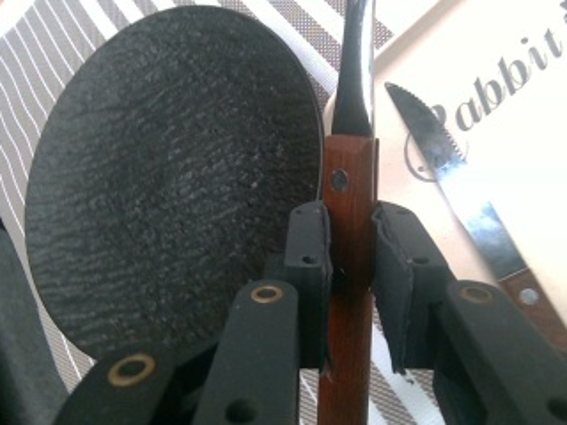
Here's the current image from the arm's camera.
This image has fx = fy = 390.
- Estimate the real-world distance between the point at (367, 170) and the utensil at (351, 188). Answer in centimeters. Number only.
= 0.6
- is the utensil at (351, 188) more distant from the lens than the point at (557, 332)
= no
- Which is closer: the point at (367, 170), the point at (100, 241)?
= point at (367, 170)
- distance camera the point at (442, 131)
Answer in centimeters. Number only.
= 17.6
- Would you say the point at (84, 208) lies more than 47 centimeters from where the camera is?
= no
- What is the true 3D distance from the point at (319, 358) to the point at (442, 131)? Answer in centimeters. Number only.
= 13.8
- Which of these two is further from the camera: the point at (174, 229), the point at (319, 358)?
= point at (174, 229)
